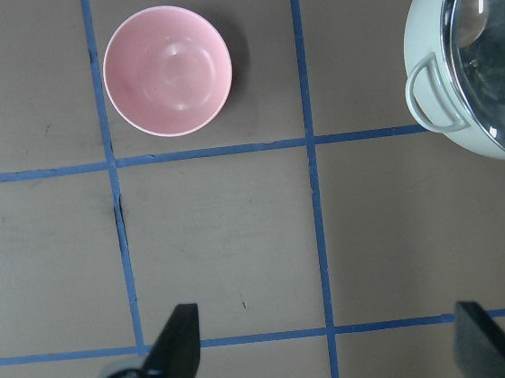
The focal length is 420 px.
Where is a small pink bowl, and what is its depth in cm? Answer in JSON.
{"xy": [167, 73], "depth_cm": 48.2}
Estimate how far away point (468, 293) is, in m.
0.51
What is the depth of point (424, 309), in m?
0.51
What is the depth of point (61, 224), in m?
0.51
